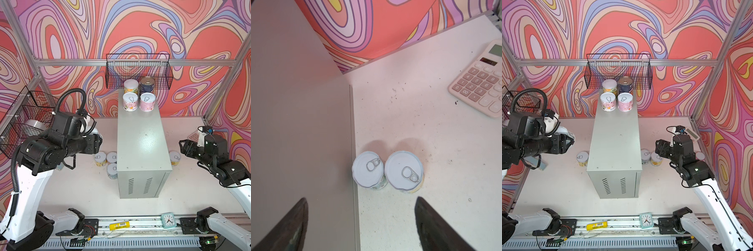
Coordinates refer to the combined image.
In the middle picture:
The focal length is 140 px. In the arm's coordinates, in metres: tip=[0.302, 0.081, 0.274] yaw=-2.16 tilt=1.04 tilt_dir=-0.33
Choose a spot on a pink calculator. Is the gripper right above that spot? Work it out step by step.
Pink calculator: at (501, 78)
Spot straight below the gripper: (406, 208)
Error right in the picture ~ 0.247 m
Error up in the picture ~ 0.234 m
Picture right, in the arm's axes = (cos(yaw), sin(yaw)) = (cos(-2.16), sin(-2.16)) = (-0.556, -0.831)
Picture up, in the arm's axes = (-sin(yaw), cos(yaw)) = (0.831, -0.556)
Move = error right * picture right + error up * picture up = 0.247 * (-0.556, -0.831) + 0.234 * (0.831, -0.556) = (0.057, -0.335) m
Target = tip + move = (0.302, 0.081) + (0.057, -0.335) = (0.359, -0.254) m
Distance to move = sqrt(0.057**2 + (-0.335)**2) = 0.340 m
Lined up (within 0.02 m)? 0.340 >= 0.02, so no
